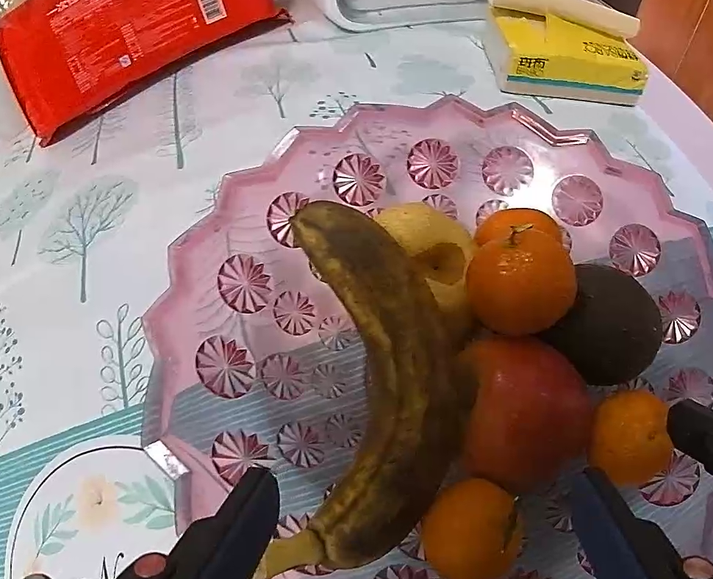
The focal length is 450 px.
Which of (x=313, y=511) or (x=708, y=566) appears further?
(x=313, y=511)

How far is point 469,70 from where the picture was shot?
372mm

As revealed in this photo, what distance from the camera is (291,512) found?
159mm

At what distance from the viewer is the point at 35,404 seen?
0.236 metres

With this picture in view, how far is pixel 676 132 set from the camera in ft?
1.078

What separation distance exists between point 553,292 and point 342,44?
366 mm

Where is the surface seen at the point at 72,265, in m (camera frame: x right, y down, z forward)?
(-0.214, -0.026, 0.291)

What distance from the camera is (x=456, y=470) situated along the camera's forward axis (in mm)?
155

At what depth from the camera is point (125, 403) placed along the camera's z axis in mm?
232

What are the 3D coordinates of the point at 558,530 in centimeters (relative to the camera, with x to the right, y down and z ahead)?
(8.3, 9.9, 15.5)

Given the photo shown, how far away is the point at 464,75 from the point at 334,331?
0.905ft

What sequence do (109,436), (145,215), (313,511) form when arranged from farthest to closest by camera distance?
1. (145,215)
2. (109,436)
3. (313,511)

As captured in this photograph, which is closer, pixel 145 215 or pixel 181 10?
pixel 145 215

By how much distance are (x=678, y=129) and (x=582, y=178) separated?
22.6cm

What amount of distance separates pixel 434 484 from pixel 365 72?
35.2 cm

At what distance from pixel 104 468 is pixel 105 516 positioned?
2.7 cm

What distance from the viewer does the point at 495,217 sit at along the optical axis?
21.3cm

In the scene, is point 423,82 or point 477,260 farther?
point 423,82

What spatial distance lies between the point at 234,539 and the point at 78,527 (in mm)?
191

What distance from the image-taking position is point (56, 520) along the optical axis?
197 millimetres

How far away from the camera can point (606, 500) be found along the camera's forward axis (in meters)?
0.082

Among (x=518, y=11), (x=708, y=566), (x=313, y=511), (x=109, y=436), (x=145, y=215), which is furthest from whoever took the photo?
(x=518, y=11)

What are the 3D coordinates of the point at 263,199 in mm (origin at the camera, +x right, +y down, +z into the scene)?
(-47, -46, 222)
